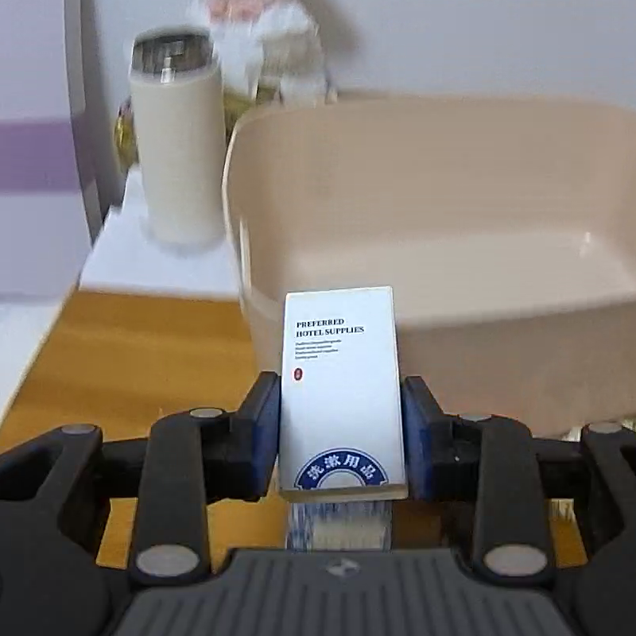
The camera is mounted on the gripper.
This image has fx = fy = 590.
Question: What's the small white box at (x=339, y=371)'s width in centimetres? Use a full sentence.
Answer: The width of the small white box at (x=339, y=371) is 2.8cm.

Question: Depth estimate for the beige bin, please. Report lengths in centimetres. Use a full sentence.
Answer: The picture puts the beige bin at a depth of 23.7cm.

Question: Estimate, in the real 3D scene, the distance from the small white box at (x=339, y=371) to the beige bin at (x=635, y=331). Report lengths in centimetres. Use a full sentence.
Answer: From the small white box at (x=339, y=371) to the beige bin at (x=635, y=331) it is 16.0cm.

